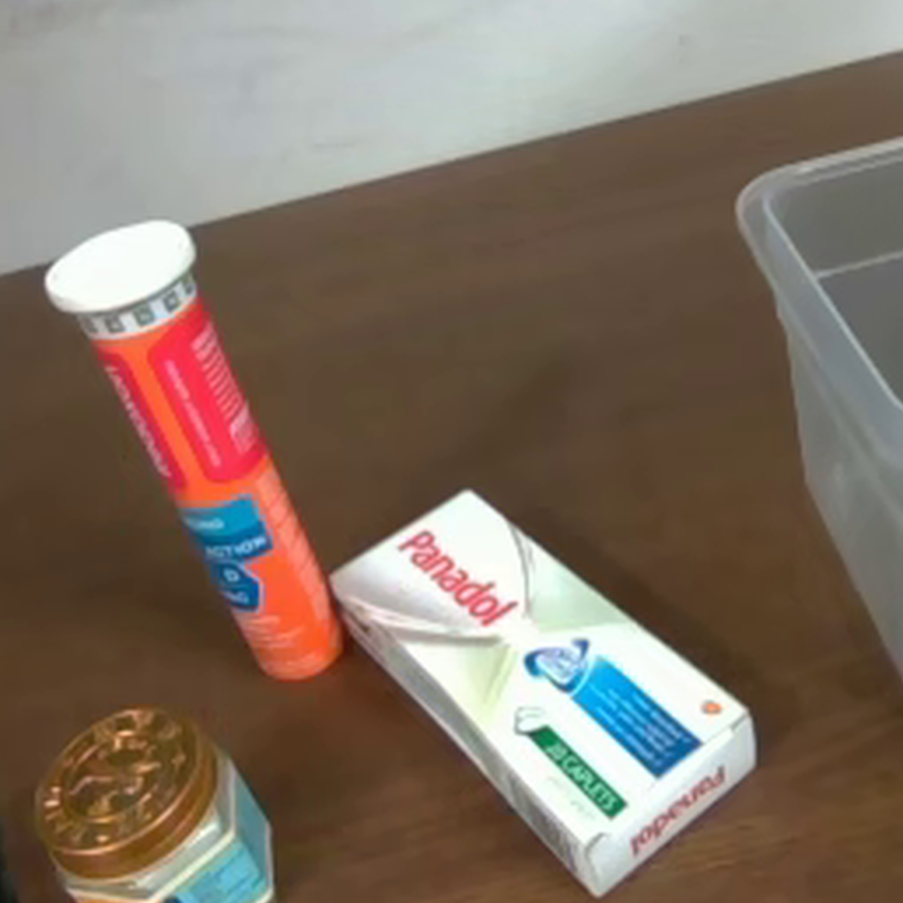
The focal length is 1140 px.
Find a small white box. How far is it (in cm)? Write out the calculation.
Position in the image: (603, 733)
Opposite edges: (464, 745), (613, 607)
Span in the image = sqrt((613 - 464)^2 + (745 - 607)^2) = 203 px
Real span ≈ 5.1 cm
Depth = focal length * real span / span in the image = 1140 * 5.1 / 203 = 28.6 cm
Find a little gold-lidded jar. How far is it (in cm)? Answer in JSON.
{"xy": [152, 820], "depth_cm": 24.3}
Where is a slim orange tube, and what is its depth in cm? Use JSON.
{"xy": [120, 281], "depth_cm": 25.5}
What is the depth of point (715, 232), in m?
0.494
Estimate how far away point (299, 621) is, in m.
0.323
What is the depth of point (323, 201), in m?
0.595
